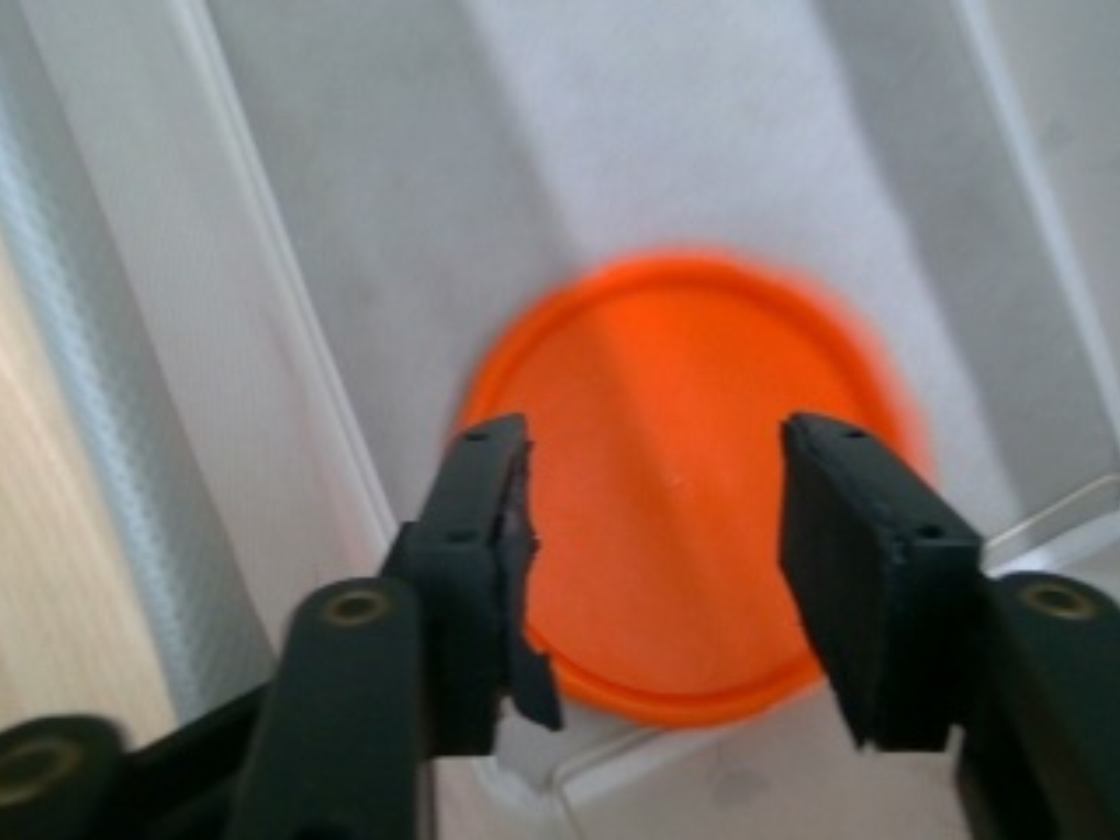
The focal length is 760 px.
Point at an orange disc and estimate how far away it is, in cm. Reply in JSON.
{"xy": [659, 365], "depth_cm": 26.4}
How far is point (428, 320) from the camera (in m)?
0.257
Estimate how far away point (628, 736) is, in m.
0.265
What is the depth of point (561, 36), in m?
0.264
